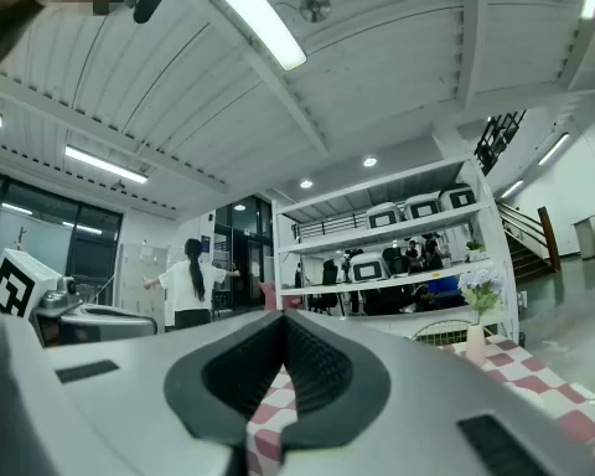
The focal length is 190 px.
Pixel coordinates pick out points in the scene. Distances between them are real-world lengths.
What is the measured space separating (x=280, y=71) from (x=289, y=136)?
925mm

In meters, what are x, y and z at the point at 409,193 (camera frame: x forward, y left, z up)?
(1.766, -1.176, 0.439)

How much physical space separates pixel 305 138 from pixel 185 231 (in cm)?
383.1

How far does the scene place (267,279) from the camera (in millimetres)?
6395

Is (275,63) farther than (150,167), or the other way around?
(150,167)

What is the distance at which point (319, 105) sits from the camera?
1.824 meters

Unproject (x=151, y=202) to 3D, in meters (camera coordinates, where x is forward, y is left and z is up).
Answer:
(3.589, 3.377, 0.763)

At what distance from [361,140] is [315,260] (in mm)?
5234

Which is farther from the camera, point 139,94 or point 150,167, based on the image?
point 150,167

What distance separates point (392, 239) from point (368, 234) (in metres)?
0.567

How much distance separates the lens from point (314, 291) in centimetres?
165.2

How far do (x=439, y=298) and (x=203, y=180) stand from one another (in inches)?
148.95

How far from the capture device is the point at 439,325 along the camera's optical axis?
1126mm

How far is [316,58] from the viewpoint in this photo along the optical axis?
1.268m

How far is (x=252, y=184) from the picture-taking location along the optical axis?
121.71 inches

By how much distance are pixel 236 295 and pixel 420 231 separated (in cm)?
530.1

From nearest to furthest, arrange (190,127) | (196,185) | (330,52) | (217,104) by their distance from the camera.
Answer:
(330,52)
(217,104)
(190,127)
(196,185)

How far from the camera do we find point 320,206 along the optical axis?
6.348 feet

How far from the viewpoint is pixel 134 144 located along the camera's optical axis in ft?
5.908

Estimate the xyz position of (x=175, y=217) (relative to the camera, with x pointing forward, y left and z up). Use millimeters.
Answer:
(4081, 3017, 463)

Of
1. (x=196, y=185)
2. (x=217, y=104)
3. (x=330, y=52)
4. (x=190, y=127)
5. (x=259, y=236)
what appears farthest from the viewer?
(x=259, y=236)

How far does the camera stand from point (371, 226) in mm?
1627

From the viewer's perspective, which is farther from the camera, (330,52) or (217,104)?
(217,104)
